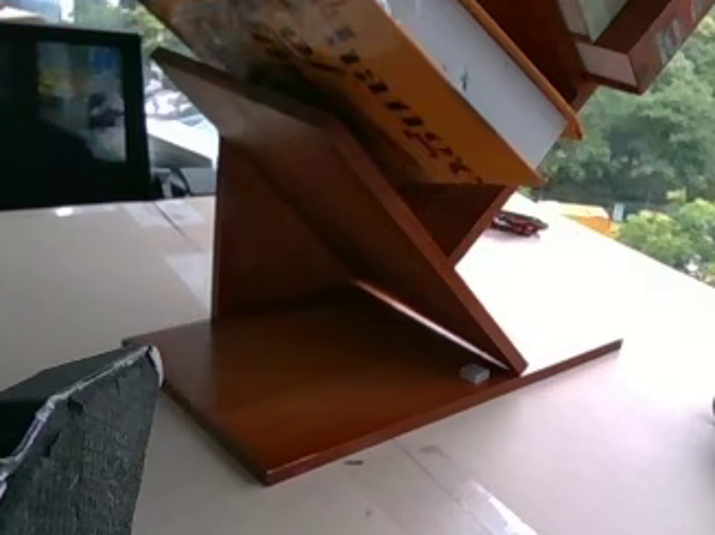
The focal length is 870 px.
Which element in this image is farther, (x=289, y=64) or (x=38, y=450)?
(x=289, y=64)

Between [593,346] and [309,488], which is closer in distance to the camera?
[309,488]

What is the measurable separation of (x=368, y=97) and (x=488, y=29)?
6.7 centimetres

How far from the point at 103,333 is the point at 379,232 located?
196 mm

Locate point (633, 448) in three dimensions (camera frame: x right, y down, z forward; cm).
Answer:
(14.8, 9.7, 45.1)

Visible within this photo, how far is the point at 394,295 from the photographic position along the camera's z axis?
1.835 feet

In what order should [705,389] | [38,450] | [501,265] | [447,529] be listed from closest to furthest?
[38,450] < [447,529] < [705,389] < [501,265]

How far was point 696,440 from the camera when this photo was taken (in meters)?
0.46

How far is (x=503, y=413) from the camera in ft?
1.56

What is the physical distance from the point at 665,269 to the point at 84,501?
2.333 feet

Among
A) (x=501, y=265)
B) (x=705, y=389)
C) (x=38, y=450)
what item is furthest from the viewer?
(x=501, y=265)

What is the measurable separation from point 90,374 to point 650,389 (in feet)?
1.58

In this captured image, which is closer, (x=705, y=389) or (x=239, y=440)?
(x=239, y=440)

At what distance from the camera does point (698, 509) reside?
40.2 centimetres

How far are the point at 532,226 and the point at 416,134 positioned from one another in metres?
0.43

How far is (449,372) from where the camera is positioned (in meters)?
0.49

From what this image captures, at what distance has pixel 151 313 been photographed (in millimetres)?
559

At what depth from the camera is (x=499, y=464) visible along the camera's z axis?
16.84 inches

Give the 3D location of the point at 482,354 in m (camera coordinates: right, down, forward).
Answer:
(0.076, 0.053, 0.518)

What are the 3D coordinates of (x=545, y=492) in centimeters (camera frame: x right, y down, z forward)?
(9.0, 10.8, 40.6)

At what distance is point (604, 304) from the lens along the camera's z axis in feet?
2.11

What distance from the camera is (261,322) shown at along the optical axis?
0.54 m

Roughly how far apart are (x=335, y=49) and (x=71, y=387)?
0.29 m
